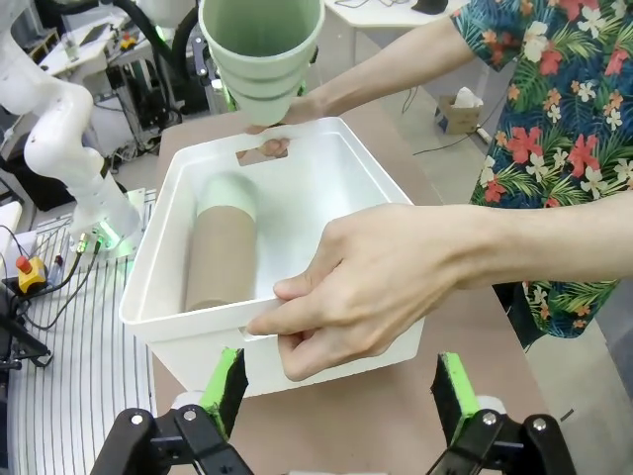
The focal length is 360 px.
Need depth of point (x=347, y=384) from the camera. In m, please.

0.508 m.

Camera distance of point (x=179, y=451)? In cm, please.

8.6 cm.

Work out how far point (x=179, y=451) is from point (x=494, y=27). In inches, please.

23.4 in.

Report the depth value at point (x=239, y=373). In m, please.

0.127 m.

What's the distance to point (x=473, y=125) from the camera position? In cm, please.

221.6 cm.

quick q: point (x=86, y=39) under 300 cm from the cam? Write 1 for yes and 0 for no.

1

